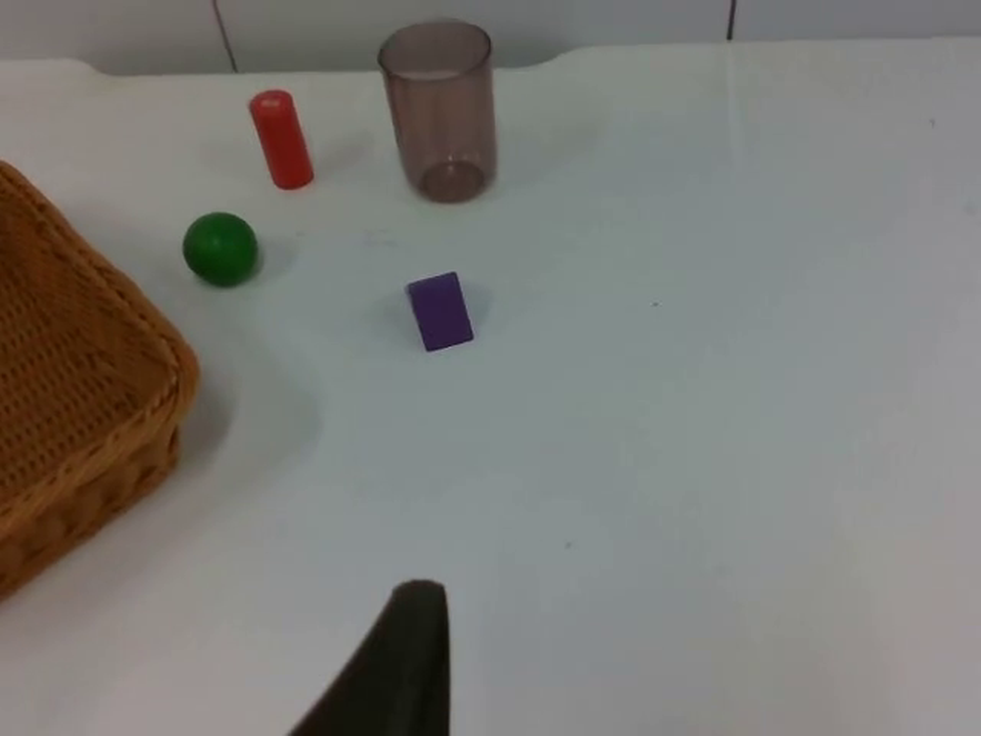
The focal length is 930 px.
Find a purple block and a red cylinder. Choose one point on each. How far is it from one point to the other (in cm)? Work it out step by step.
Purple block: at (440, 315), depth ≈ 53.3 cm
Red cylinder: at (273, 114), depth ≈ 61.5 cm
Offset across the image ≈ 17.9 cm
Depth offset = 61.5 - 53.3 = 8.2 cm
Distance = √(offset across the image² + depth offset²) = √(17.9² + 8.2²) = 19.7 cm
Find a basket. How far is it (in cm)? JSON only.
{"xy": [97, 371], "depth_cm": 54.0}
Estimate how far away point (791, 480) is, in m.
0.461
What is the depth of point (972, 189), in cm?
59.9
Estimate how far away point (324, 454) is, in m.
0.496
